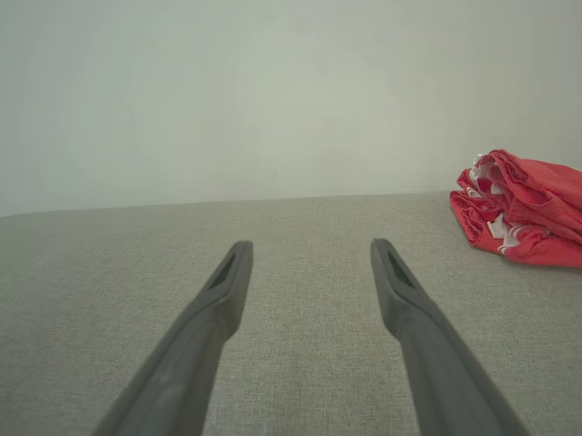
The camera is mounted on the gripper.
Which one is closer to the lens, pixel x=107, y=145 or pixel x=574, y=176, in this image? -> pixel x=574, y=176
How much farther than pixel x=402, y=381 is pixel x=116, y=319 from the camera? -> 3.2 inches
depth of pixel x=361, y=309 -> 9.4 inches
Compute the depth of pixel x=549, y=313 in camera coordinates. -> 8.3 inches
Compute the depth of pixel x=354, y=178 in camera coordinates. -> 25.0 inches
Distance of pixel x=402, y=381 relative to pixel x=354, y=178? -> 19.6 inches
